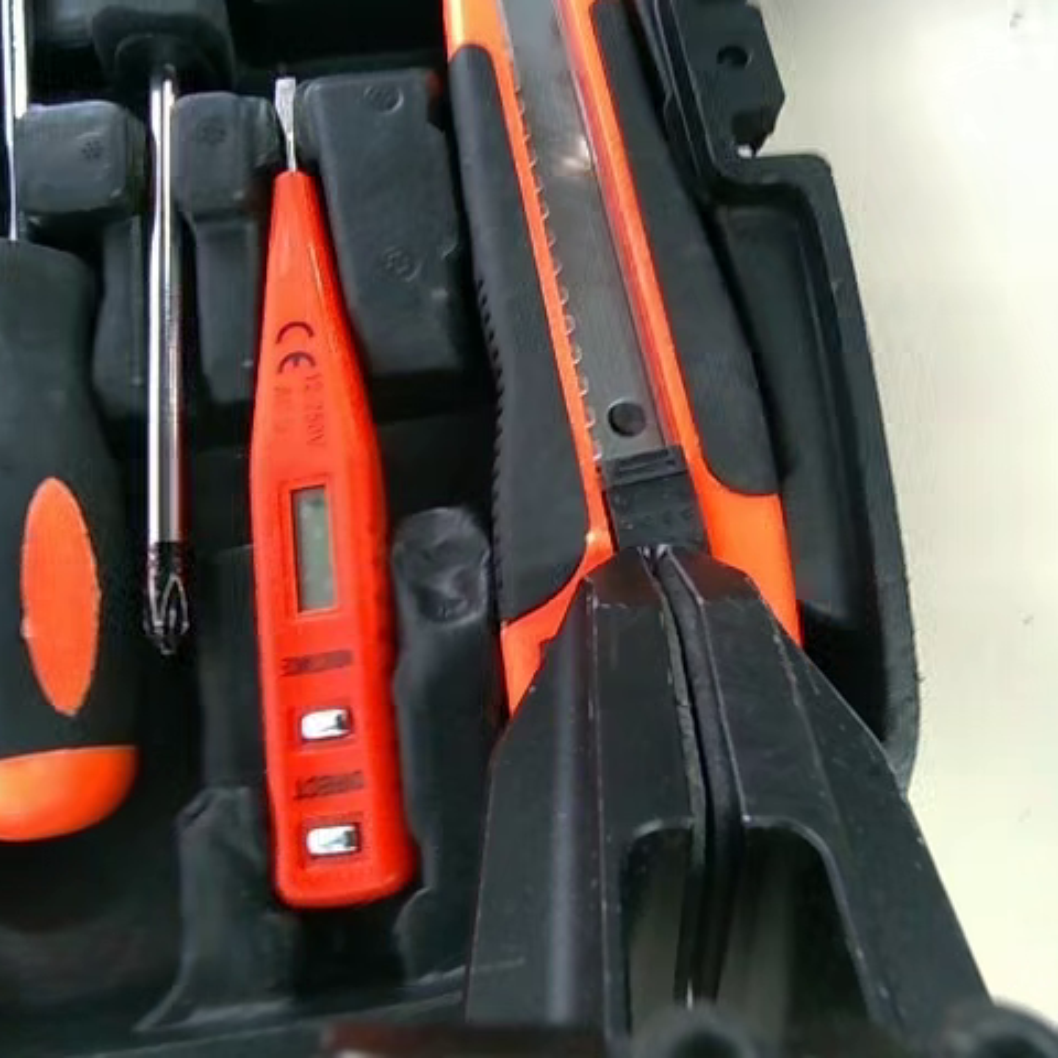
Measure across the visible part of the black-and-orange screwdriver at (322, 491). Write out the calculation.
True size ≈ 1.7 cm
Edge pixels: (251, 497), (381, 487)
Size in pixels = sqrt((381 - 251)^2 + (497 - 487)^2) = 130 px
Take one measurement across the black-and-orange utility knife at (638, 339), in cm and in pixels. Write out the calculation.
True size ≈ 3.5 cm
Edge pixels: (493, 353), (741, 330)
Size in pixels = sqrt((741 - 493)^2 + (353 - 330)^2) = 249 px
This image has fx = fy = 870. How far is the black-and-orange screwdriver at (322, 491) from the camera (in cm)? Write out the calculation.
Distance = focal length * true size / size in pixels = 870 * 1.7 / 130 = 11.4 cm
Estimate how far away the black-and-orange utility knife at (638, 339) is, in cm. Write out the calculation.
Distance = focal length * true size / size in pixels = 870 * 3.5 / 249 = 12.2 cm
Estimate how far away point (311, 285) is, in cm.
12.5
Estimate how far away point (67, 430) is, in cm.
11.7
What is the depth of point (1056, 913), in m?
0.123
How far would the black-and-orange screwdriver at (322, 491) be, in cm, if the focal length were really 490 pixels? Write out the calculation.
Distance = focal length * true size / size in pixels = 490 * 1.7 / 130 = 6.4 cm
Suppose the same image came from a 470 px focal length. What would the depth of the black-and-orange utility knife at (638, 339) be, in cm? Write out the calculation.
Distance = focal length * true size / size in pixels = 470 * 3.5 / 249 = 6.6 cm
